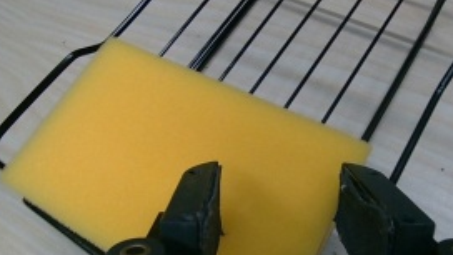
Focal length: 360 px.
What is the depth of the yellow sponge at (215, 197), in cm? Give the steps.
True size ≈ 11.0 cm
Endpoints: (50, 115), (318, 249)
Size in pixels = √((318 − 50)² + (249 − 115)²) = 300 px
Distance = focal length × true size ÷ size in pixels = 360 × 11.0 ÷ 300 = 13.2 cm
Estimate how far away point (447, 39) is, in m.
0.204
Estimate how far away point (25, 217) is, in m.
0.195
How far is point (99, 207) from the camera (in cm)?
12.2
